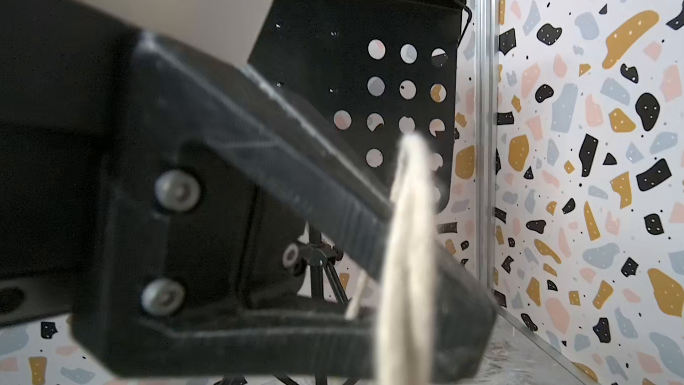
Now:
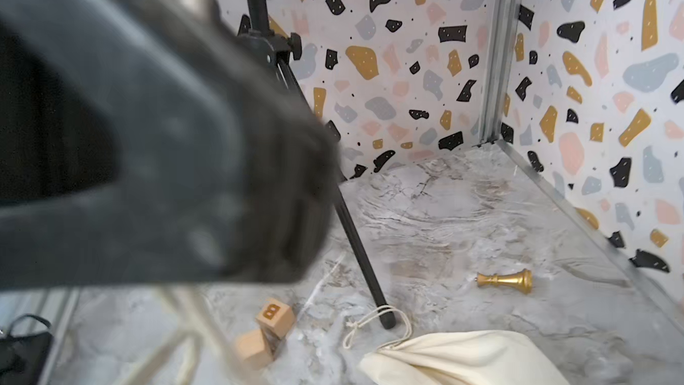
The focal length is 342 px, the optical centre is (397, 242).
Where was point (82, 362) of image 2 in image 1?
out of view
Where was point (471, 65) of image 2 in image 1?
[463, 248]
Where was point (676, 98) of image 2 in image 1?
[625, 273]
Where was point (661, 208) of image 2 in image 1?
[644, 359]
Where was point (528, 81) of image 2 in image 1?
[510, 258]
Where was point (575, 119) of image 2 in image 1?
[554, 288]
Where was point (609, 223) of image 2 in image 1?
[605, 375]
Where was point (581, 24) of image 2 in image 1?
[543, 222]
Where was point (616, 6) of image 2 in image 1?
[565, 212]
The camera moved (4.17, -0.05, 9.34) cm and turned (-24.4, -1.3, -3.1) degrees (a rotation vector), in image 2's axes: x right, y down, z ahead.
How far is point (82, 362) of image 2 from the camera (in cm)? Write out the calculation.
Match in image 1: out of view, so can't triangulate
Depth by eye ≈ 40.6 cm
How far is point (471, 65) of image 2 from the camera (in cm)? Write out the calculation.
Match in image 1: (463, 248)
Lens distortion: small, but non-square pixels can throw off triangulation
Depth by eye ≈ 62.7 cm
